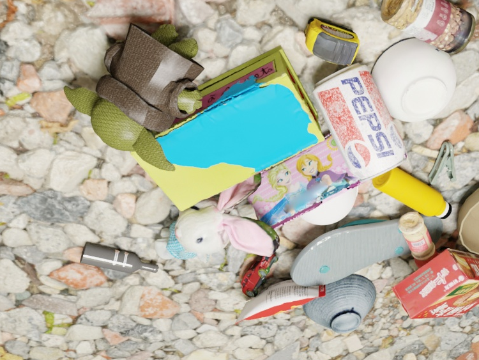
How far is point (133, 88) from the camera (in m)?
0.63
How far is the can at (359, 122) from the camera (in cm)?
74.5
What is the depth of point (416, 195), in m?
0.88
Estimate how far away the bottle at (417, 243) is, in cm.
93.4
